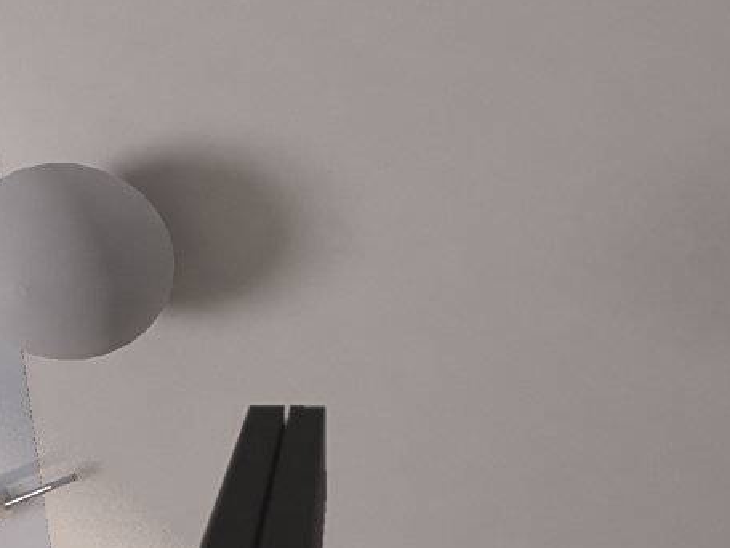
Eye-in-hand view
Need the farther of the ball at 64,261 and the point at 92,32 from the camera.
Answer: the point at 92,32
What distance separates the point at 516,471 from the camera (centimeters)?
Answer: 21.9 centimeters
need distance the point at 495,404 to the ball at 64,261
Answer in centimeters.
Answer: 15.6 centimeters
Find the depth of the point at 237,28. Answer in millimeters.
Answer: 172 millimeters
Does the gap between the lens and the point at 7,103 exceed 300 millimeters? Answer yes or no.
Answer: no
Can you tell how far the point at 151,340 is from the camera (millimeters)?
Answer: 197 millimeters
